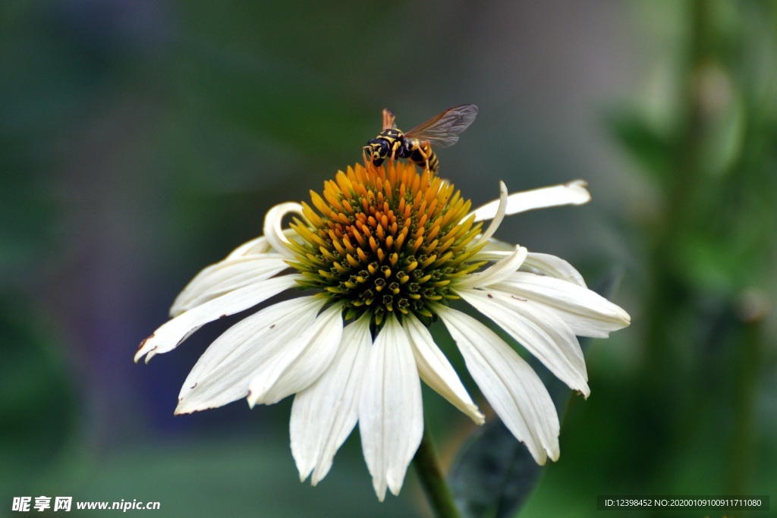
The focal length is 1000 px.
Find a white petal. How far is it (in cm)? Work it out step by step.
Pixel: (390, 409)
Edges: (382, 500), (391, 315)
Apparent size = sqrt((391 - 382)^2 + (500 - 315)^2) = 185 px
True size ≈ 2.7 cm
Depth = focal length * true size / apparent size = 1000 * 2.7 / 185 = 14.6 cm
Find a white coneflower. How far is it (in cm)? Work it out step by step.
Pixel: (388, 318)
Edges: (143, 345), (617, 306)
Apparent size = sqrt((617 - 143)^2 + (345 - 306)^2) = 476 px
True size ≈ 7.6 cm
Depth = focal length * true size / apparent size = 1000 * 7.6 / 476 = 16.0 cm
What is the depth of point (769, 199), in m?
0.220
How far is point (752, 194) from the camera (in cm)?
22.6
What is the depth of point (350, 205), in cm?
18.3
